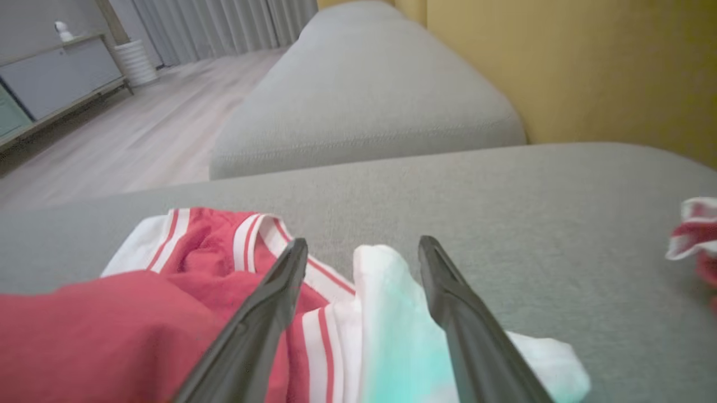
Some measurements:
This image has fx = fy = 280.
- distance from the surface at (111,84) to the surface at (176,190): 2778 mm
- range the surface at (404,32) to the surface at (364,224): 898 mm
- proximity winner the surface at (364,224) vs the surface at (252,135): the surface at (364,224)
